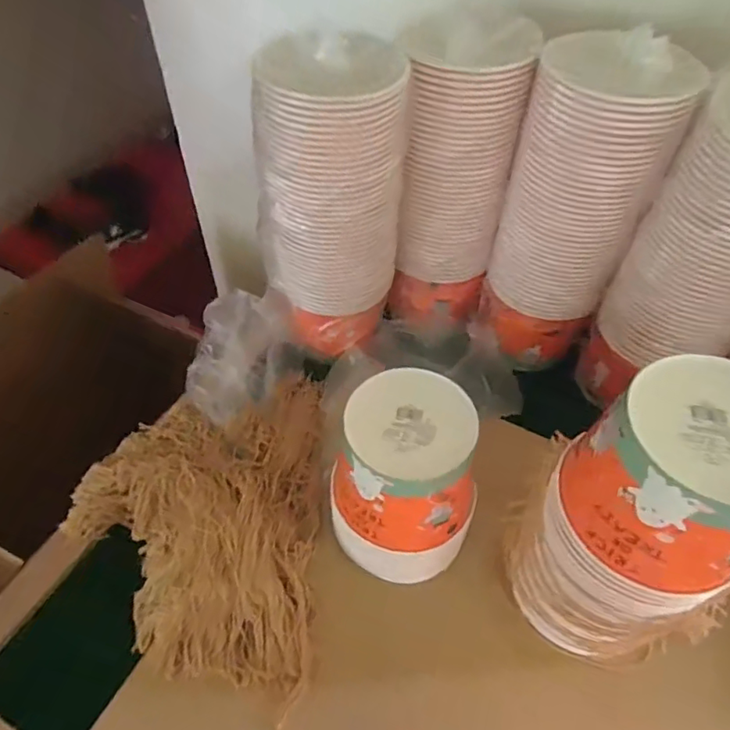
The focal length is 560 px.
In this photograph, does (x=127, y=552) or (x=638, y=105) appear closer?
(x=638, y=105)

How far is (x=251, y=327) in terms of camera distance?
87.4 centimetres

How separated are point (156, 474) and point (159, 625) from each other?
167 mm

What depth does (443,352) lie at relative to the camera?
33.39 inches

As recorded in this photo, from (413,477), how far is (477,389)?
28.9cm

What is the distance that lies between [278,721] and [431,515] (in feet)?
0.903

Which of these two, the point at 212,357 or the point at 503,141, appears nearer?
the point at 503,141

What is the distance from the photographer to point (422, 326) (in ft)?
2.772

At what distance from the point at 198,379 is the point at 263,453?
149 millimetres

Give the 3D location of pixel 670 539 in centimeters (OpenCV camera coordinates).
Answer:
(22.4, 12.8, 41.0)

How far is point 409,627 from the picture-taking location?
2.199 feet

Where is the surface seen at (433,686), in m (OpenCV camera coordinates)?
(0.079, 0.373, 0.649)

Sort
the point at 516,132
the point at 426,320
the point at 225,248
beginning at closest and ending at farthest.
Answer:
the point at 516,132
the point at 426,320
the point at 225,248

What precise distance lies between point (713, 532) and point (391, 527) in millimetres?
280

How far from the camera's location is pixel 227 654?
59.4 centimetres

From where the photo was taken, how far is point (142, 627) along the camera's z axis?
0.613 m

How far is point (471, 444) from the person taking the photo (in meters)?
0.524

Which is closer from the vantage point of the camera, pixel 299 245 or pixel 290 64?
pixel 290 64

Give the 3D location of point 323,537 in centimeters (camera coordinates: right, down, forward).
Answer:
(-5.0, 21.2, 68.7)

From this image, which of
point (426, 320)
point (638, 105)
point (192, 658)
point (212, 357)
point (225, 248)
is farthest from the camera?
point (225, 248)

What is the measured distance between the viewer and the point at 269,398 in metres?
0.785

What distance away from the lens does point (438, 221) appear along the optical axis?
0.723 m

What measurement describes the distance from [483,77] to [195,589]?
0.633 meters
